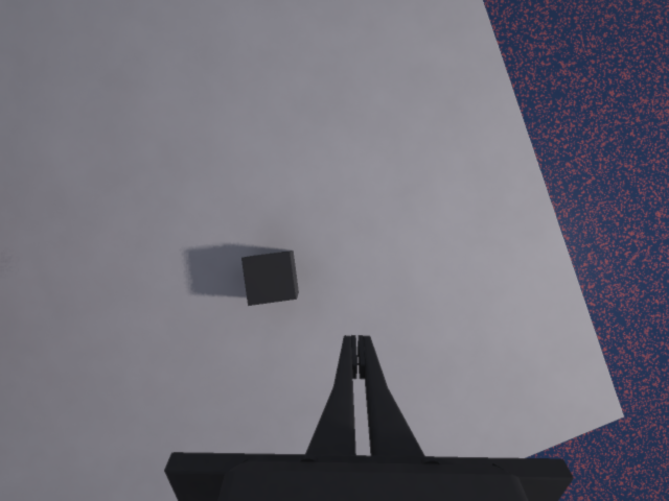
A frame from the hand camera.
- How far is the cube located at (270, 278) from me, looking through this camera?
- around 0.317 m
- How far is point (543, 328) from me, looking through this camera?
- around 0.383 m
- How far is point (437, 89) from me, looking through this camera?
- around 0.370 m
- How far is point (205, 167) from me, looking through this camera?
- around 0.357 m
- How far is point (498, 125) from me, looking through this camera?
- around 0.375 m
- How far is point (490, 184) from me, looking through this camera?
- around 0.376 m
